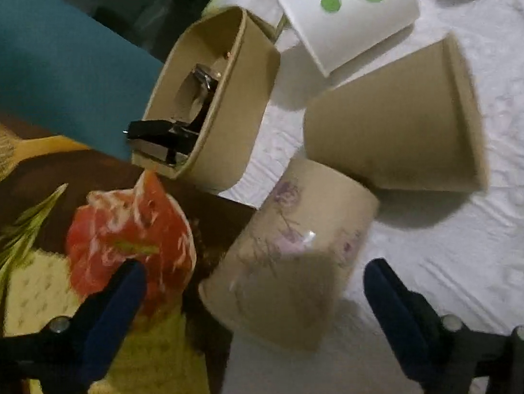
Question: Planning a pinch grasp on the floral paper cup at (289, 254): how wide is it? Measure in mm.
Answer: 59 millimetres

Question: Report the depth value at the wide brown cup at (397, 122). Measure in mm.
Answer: 107 millimetres

